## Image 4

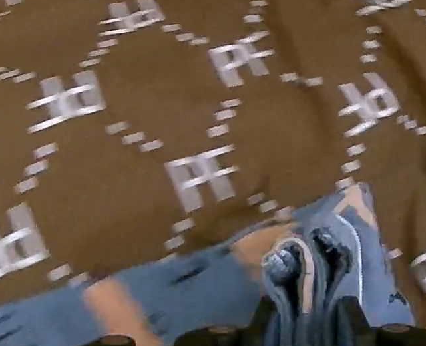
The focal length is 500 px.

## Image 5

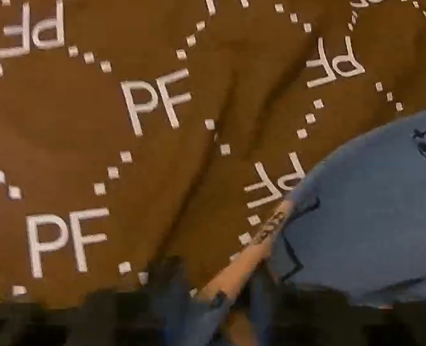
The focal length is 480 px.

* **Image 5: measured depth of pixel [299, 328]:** 8.8 centimetres
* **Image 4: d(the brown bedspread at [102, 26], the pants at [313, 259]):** 17.9 centimetres
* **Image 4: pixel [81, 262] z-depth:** 20.0 centimetres
